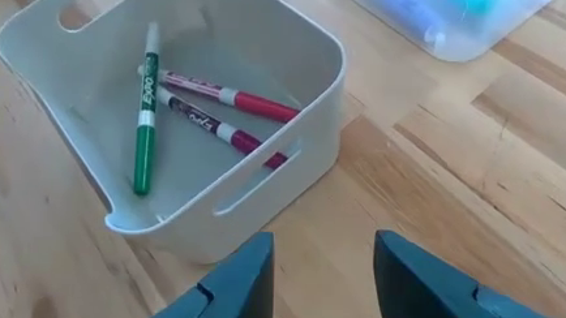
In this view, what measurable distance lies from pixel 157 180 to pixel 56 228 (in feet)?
0.251

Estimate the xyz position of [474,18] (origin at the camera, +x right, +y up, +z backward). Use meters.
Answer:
(0.116, 0.085, -0.258)

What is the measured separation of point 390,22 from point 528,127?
0.396 ft

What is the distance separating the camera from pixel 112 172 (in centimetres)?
28.8

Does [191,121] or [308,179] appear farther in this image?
[191,121]

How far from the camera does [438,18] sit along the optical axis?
26.7cm

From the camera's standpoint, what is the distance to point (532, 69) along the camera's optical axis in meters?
0.272

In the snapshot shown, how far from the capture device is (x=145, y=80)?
306 millimetres

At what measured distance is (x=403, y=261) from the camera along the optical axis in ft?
0.277

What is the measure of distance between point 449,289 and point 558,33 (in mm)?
283

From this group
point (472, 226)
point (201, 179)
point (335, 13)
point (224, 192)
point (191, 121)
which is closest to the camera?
point (224, 192)

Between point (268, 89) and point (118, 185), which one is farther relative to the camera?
point (268, 89)

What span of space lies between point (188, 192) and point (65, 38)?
5.46 inches

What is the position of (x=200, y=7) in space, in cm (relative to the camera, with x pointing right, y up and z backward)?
(-6.3, 11.6, -32.9)

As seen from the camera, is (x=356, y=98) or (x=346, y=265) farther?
(x=356, y=98)

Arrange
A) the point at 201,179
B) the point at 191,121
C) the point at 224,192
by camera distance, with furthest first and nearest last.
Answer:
the point at 191,121, the point at 201,179, the point at 224,192

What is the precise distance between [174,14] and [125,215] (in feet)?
0.582

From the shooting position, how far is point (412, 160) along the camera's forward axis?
10.14 inches

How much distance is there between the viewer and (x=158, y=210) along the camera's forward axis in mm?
270

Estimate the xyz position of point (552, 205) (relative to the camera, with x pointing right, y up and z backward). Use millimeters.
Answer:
(148, -25, -228)

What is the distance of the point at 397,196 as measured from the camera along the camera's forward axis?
24.9 centimetres

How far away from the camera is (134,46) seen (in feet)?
1.077

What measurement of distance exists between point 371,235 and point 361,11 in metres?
0.180
